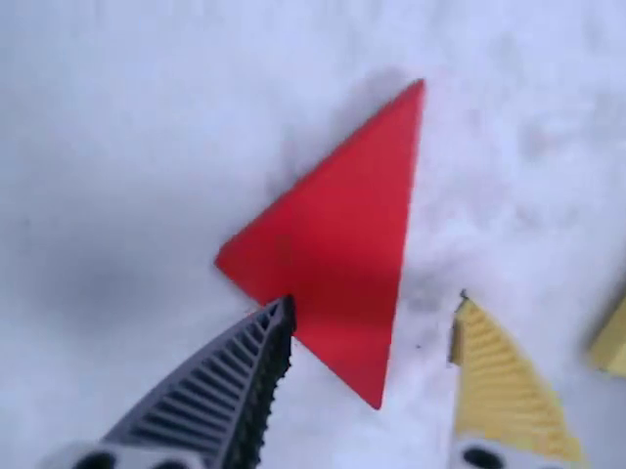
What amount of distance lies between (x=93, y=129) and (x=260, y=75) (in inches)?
1.66

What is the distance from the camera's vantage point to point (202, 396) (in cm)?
9.0

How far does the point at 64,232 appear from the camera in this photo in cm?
11.6

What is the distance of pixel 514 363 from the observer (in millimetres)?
98

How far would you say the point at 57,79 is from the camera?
0.331 ft

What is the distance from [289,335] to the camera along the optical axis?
0.116 metres

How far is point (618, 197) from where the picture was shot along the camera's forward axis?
11.1 centimetres

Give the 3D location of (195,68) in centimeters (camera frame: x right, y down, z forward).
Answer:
(-2.6, -3.7, 10.0)

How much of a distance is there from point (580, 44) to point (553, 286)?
0.062m

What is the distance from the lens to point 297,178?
0.110 m

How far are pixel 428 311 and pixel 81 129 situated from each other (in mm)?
102

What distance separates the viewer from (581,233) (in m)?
0.115

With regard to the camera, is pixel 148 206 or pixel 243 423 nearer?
pixel 243 423

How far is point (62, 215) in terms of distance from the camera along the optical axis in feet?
0.376

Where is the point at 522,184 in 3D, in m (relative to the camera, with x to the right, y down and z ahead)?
(0.052, -0.013, 0.110)

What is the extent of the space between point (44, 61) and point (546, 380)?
160mm

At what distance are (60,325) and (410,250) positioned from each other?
10.2cm

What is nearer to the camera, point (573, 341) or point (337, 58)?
point (337, 58)

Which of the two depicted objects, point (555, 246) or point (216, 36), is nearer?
point (216, 36)

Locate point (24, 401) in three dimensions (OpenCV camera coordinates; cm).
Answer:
(-9.2, 5.3, 14.1)

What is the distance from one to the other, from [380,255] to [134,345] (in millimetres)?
78
